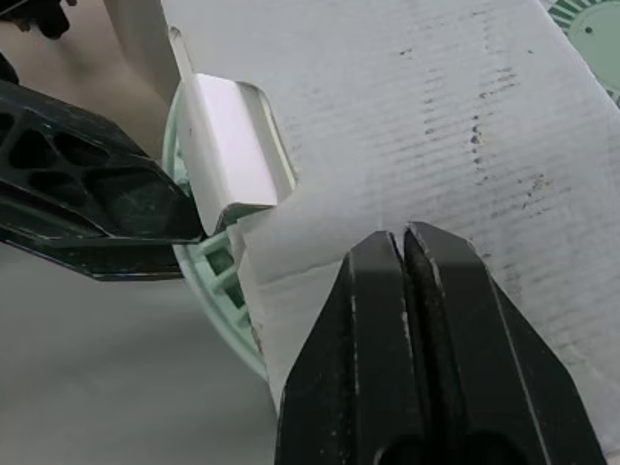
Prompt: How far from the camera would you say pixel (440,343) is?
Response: That's 2.7 inches.

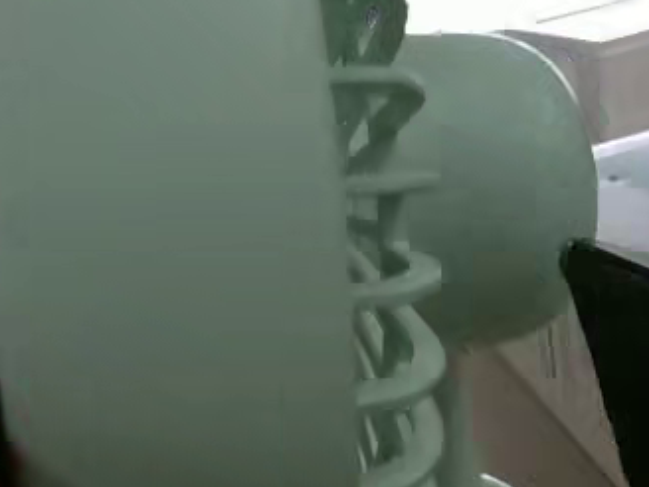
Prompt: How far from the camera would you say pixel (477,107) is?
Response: That's 4.0 inches.

